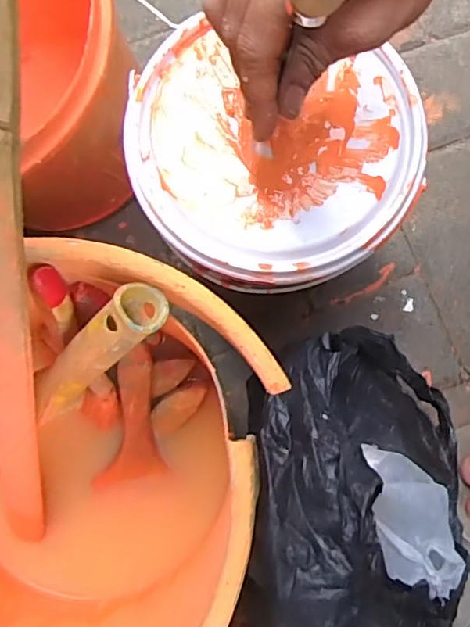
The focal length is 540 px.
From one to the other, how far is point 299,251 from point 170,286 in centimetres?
7.7

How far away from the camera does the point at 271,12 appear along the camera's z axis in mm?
196

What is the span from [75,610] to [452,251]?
404 mm

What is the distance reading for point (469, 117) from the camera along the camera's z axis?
48.7 cm

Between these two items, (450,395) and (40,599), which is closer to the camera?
(40,599)

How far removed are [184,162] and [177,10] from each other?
291 millimetres

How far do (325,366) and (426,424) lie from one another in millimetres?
109

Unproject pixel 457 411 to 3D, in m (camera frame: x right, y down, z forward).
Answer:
(0.196, 0.084, 0.476)

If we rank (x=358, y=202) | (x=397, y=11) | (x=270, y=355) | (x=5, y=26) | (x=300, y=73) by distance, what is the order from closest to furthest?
(x=5, y=26) < (x=397, y=11) < (x=300, y=73) < (x=270, y=355) < (x=358, y=202)

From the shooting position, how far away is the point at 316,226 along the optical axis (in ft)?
1.01

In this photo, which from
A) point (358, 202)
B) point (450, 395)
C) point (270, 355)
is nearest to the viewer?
point (270, 355)

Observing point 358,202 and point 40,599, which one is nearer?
point 358,202

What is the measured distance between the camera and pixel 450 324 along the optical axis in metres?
0.48

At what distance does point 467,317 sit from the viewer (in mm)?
476

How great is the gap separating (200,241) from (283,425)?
0.423 ft

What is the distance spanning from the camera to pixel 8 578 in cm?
44.2

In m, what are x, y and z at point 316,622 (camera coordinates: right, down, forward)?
(0.047, 0.165, 0.323)

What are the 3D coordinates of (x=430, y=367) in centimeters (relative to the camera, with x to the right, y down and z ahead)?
(17.4, 4.7, 47.6)

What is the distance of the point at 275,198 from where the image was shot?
31.0cm

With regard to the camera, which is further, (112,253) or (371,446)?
(371,446)

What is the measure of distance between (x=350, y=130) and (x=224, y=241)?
0.331 ft

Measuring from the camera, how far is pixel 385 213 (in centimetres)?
30.1

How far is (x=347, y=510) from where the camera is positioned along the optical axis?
11.29 inches
